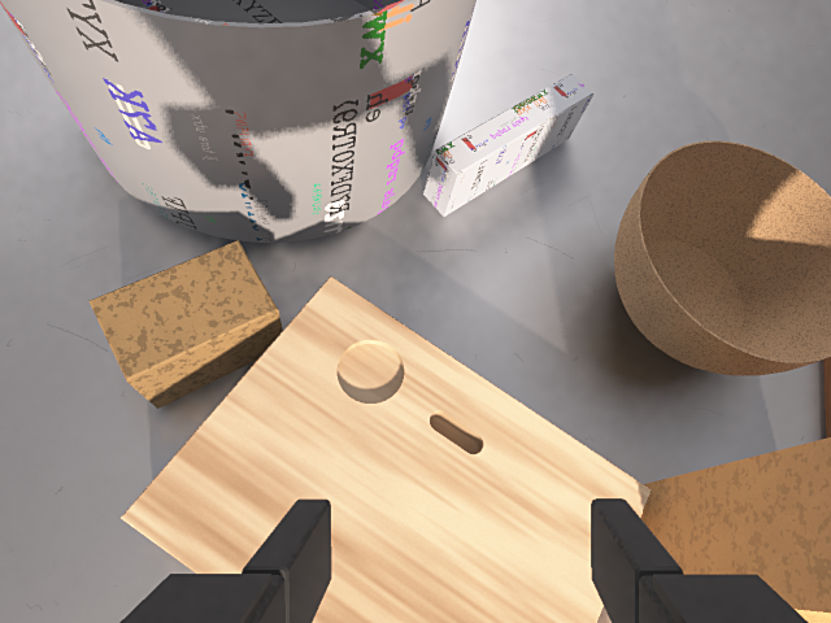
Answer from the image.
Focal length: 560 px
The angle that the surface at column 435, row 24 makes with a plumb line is 0°.
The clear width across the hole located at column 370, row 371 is 0.028 meters.
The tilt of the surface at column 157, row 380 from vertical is 0°.
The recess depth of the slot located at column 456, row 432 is 0.010 meters.
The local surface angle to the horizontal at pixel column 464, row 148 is 0°.
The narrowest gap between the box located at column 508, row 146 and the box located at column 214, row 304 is 0.108 meters.
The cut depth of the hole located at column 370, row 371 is 0.005 meters.
